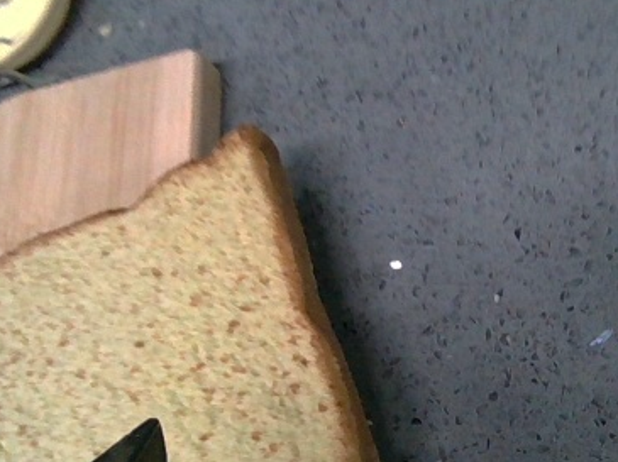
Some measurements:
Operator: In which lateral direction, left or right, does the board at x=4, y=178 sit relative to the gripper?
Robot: left
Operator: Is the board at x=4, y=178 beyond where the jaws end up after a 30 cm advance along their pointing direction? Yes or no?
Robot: No.
